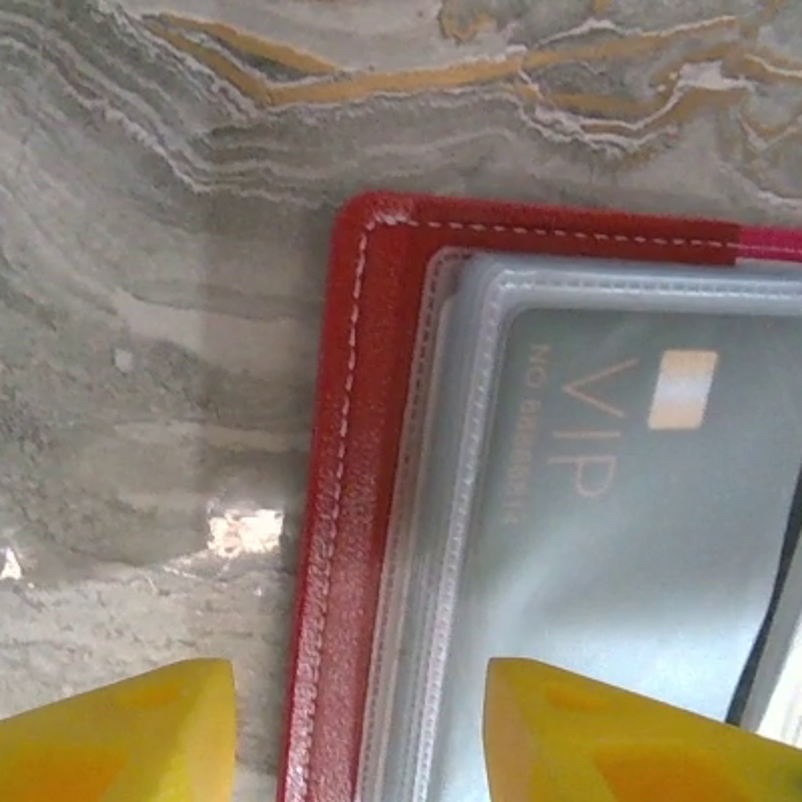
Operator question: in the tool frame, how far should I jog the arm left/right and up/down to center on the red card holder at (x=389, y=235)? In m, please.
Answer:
right: 0.003 m / up: 0.049 m
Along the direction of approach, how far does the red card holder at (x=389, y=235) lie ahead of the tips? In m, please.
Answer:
0.028 m
